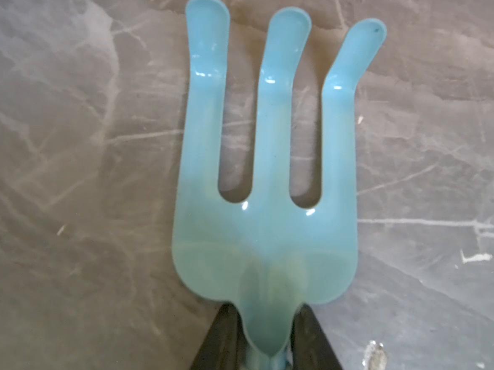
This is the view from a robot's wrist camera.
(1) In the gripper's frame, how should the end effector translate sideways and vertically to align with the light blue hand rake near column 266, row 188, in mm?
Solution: 2 millimetres to the right / 34 millimetres up
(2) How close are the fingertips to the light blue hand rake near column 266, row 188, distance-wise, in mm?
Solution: about 42 millimetres
